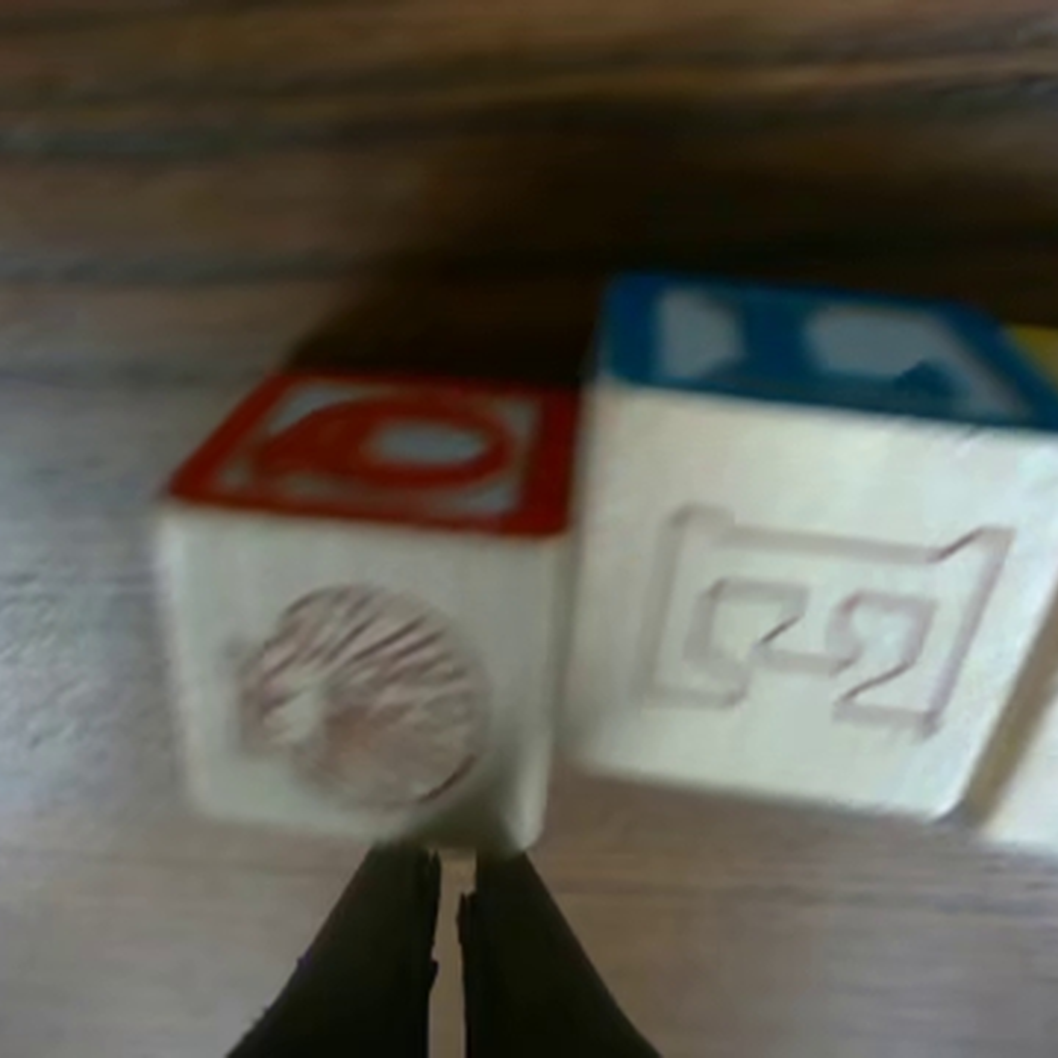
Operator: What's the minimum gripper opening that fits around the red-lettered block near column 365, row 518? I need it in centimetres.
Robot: 2.9 centimetres wide.
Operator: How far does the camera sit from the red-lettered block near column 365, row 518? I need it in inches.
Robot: Roughly 2.6 inches from the viewpoint.
